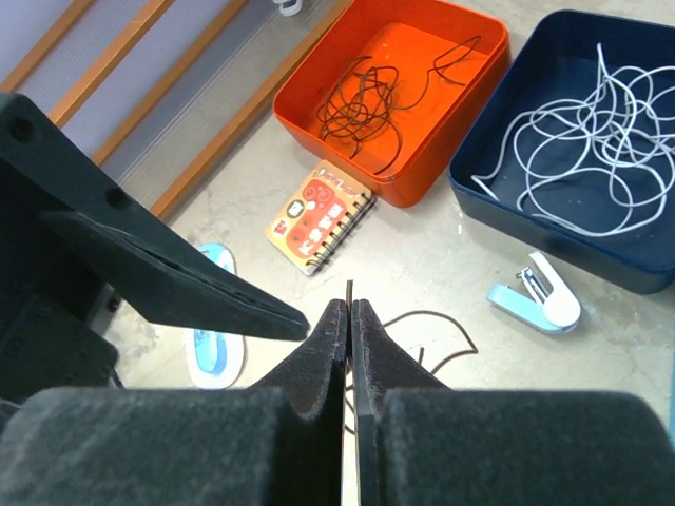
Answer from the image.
Where along the depth axis is point (128, 125), counting from the camera in cm? It's 65.5 cm away.
How far from the camera would you say point (173, 54) is in cm? Close to 64.7 cm.
Is the camera closer to point (238, 352) than to point (306, 343)? no
